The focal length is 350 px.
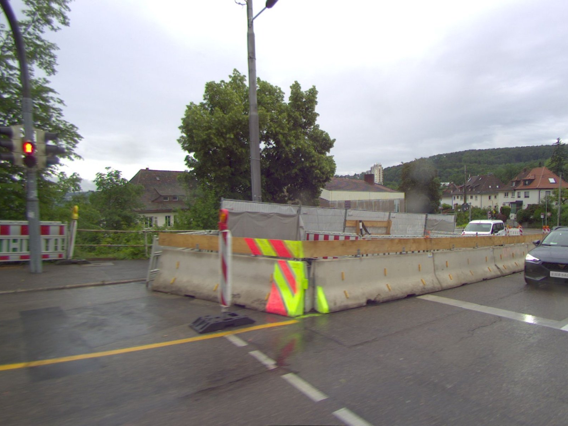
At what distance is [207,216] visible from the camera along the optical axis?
12950mm

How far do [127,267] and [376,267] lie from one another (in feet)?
22.6

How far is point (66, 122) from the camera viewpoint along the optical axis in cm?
1169

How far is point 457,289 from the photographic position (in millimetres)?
8113

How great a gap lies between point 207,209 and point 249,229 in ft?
9.28

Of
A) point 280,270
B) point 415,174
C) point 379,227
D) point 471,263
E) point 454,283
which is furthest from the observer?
point 415,174

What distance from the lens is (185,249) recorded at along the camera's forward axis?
7.10m

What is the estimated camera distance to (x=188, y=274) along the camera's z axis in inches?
269

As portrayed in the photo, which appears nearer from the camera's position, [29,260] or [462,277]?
[462,277]

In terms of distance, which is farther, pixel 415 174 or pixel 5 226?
pixel 415 174

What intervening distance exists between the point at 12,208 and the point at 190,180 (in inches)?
232

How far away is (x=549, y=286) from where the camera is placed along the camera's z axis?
7969 mm

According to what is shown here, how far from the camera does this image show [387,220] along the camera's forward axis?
17.3 metres

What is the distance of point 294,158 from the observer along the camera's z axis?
15803 millimetres

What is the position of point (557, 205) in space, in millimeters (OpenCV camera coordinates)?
(56644, -1474, 68818)

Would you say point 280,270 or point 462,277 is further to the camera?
point 462,277

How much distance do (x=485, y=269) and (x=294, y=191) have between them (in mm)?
10581

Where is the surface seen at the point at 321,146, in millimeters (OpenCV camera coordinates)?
(1810, -3032, 16425)

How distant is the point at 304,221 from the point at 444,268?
5814mm

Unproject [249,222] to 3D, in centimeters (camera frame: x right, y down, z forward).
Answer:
(-104, 27, 1073)

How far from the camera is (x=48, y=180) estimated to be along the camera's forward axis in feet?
41.3

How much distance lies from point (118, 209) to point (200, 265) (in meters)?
29.8

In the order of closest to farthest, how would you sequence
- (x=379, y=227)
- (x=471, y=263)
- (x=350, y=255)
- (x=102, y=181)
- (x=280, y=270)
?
(x=280, y=270) < (x=350, y=255) < (x=471, y=263) < (x=379, y=227) < (x=102, y=181)
